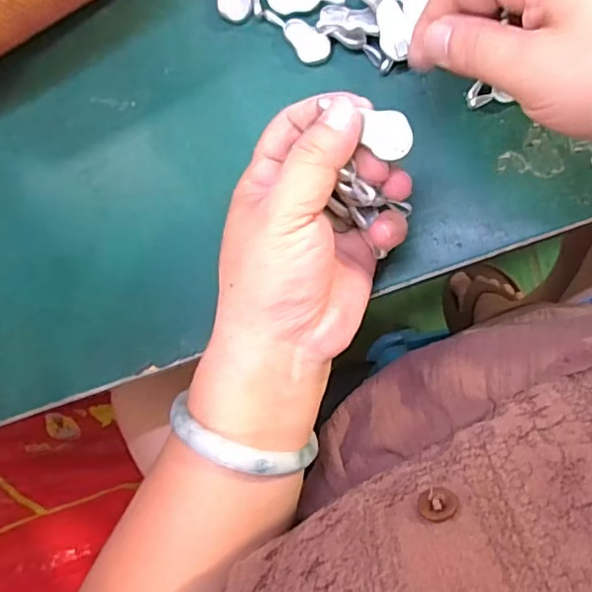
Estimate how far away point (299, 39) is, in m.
0.304
